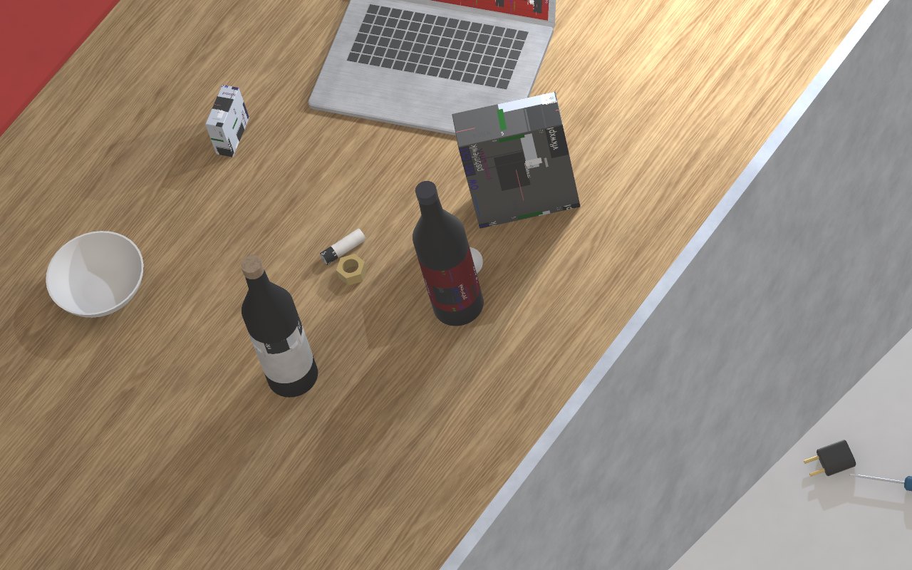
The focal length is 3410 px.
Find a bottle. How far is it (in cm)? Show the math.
Location: (445, 261)
Edge pixels: (418, 260), (468, 245)
Apparent size = sqrt((468 - 418)^2 + (260 - 245)^2) = 52 px
Physical size ≈ 7.4 cm
Distance from the camera = focal length * physical size / apparent size = 3410 * 7.4 / 52 = 485.3 cm
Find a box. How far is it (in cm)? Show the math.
Location: (516, 159)
Edge pixels: (465, 171), (567, 149)
Apparent size = sqrt((567 - 465)^2 + (171 - 149)^2) = 104 px
Physical size ≈ 15.3 cm
Distance from the camera = focal length * physical size / apparent size = 3410 * 15.3 / 104 = 501.7 cm
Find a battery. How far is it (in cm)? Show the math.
Location: (343, 246)
Edge pixels: (322, 259), (362, 233)
Apparent size = sqrt((362 - 322)^2 + (259 - 233)^2) = 48 px
Physical size ≈ 7.2 cm
Distance from the camera = focal length * physical size / apparent size = 3410 * 7.2 / 48 = 511.5 cm
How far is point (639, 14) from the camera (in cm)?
526.5
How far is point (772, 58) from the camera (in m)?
5.18
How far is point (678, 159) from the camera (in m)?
5.11
